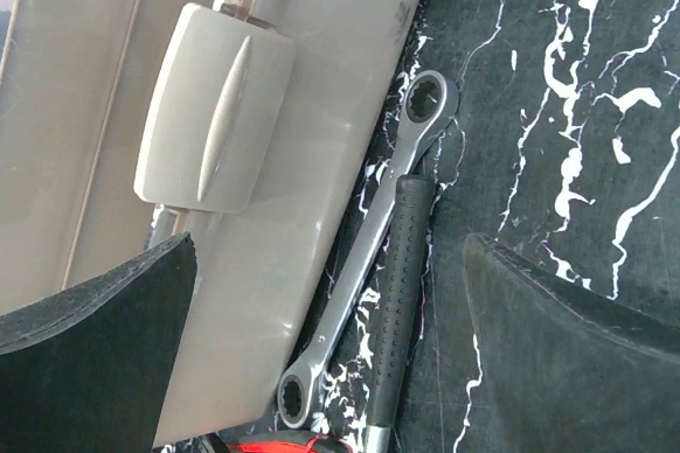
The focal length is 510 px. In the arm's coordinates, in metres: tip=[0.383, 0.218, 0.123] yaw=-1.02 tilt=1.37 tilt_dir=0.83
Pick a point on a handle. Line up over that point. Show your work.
Handle: at (414, 187)
Where the gripper would land: (535, 276)
Offset right in the picture ≈ -0.050 m
Offset up in the picture ≈ 0.050 m
Picture right, in the arm's axes = (cos(yaw), sin(yaw)) = (cos(-1.02), sin(-1.02)) = (0.523, -0.852)
Picture up, in the arm's axes = (-sin(yaw), cos(yaw)) = (0.852, 0.523)
Move = offset right × picture right + offset up × picture up = -0.050 × (0.523, -0.852) + 0.050 × (0.852, 0.523) = (0.016, 0.069) m
Target = tip + move = (0.383, 0.218) + (0.016, 0.069) = (0.399, 0.287) m
Length of the move = √(0.016² + 0.069²) = 0.071 m
Lined up before the move (within 0.02 m)? 0.071 ≥ 0.02, so no
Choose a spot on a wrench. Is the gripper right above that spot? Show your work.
Wrench: at (430, 99)
Where the gripper would land: (535, 276)
Offset right in the picture ≈ -0.045 m
Offset up in the picture ≈ 0.103 m
Picture right, in the arm's axes = (cos(yaw), sin(yaw)) = (cos(-1.02), sin(-1.02)) = (0.523, -0.852)
Picture up, in the arm's axes = (-sin(yaw), cos(yaw)) = (0.852, 0.523)
Move = offset right × picture right + offset up × picture up = -0.045 × (0.523, -0.852) + 0.103 × (0.852, 0.523) = (0.064, 0.092) m
Target = tip + move = (0.383, 0.218) + (0.064, 0.092) = (0.447, 0.310) m
Length of the move = √(0.064² + 0.092²) = 0.112 m
Lined up (within 0.02 m)? 0.112 ≥ 0.02, so no
